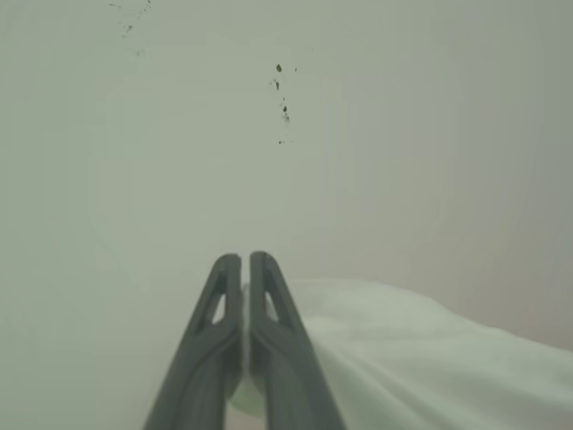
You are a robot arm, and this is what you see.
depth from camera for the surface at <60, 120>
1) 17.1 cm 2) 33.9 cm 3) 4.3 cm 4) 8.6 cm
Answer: 2)
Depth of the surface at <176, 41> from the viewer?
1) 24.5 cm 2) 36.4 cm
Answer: 2)
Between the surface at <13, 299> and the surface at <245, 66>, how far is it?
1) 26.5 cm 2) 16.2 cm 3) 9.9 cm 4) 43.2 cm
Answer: 1)
